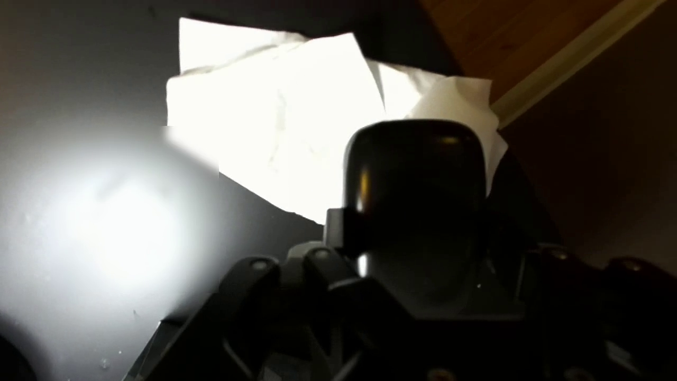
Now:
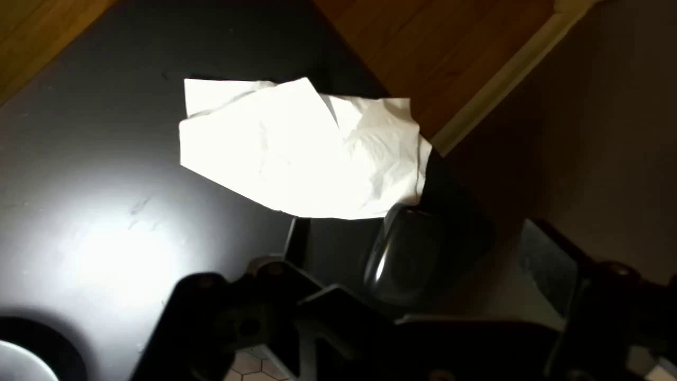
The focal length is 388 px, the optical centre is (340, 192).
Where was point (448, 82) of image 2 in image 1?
[500, 57]
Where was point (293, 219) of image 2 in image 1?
[310, 224]
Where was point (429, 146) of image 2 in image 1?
[505, 146]
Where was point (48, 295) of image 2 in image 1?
out of view
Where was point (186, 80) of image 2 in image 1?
[182, 20]
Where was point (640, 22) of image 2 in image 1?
out of view
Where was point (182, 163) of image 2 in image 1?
[169, 137]
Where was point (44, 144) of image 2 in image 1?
out of view
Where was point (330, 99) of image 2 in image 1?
[379, 68]
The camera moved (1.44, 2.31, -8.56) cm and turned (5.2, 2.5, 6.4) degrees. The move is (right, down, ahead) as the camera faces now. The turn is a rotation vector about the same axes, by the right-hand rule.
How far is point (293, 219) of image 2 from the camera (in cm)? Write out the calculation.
In image 1: (310, 224)
Lens distortion: small
Without the rotation = (310, 224) rotated by (-5.2, -2.5, -6.4) degrees = (298, 264)
Shift in y = 264 - 219 = 45 px
Pixels from centre = 264 - 192 = 72 px
Depth = (focal length * move down - pixels from centre * move ahead) / shift = (388 * 2.31 - 72 * (-8.56)) / 45 = (896.28 - (-616.32)) / 45 = 1512.6 / 45 = 33.6 cm
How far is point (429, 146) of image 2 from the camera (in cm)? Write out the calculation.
In image 1: (505, 146)
Lens distortion: small
Without the rotation = (505, 146) rotated by (-5.2, -2.5, -6.4) degrees = (480, 165)
Shift in x = 480 - 429 = 51 px
Pixels from centre = 480 - 340 = 140 px
Depth = (focal length * move right - pixels from centre * move ahead) / shift = (388 * 1.44 - 140 * (-8.56)) / 51 = (558.72 - (-1198.4)) / 51 = 1757.12 / 51 = 34.5 cm
